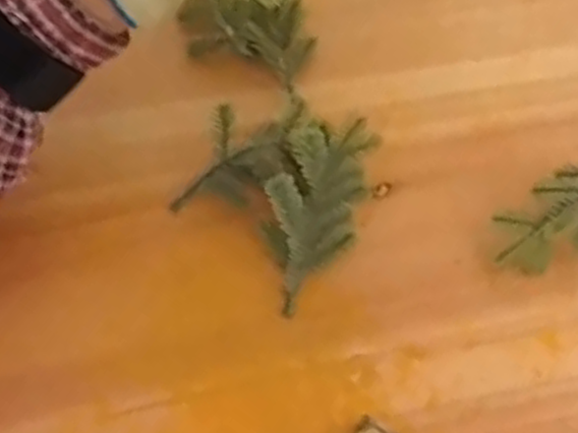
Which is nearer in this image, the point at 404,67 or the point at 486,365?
the point at 486,365

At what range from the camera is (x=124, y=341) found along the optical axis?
1.110ft

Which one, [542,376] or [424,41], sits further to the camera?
[424,41]

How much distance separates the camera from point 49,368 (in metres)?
0.330

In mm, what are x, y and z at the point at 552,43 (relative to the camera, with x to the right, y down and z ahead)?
(141, -93, 432)

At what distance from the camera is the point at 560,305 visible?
0.351 m

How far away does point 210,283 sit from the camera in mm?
358

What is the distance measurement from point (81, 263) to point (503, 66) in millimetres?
237

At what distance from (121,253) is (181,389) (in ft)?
0.229

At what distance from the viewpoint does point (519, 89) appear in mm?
416

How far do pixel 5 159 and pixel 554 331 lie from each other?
0.236 m

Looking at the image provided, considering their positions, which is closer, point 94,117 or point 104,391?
point 104,391

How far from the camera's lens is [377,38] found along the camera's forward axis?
0.429 m

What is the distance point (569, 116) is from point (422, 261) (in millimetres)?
118

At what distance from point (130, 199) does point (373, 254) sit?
0.117 meters

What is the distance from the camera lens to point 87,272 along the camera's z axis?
354mm

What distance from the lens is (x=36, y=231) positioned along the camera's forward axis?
0.366m

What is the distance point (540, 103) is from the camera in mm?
411

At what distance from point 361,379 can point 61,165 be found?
176 millimetres

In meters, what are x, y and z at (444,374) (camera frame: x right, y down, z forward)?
(0.064, 0.065, 0.332)

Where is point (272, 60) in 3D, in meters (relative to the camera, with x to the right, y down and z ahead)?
(-0.008, -0.078, 0.405)
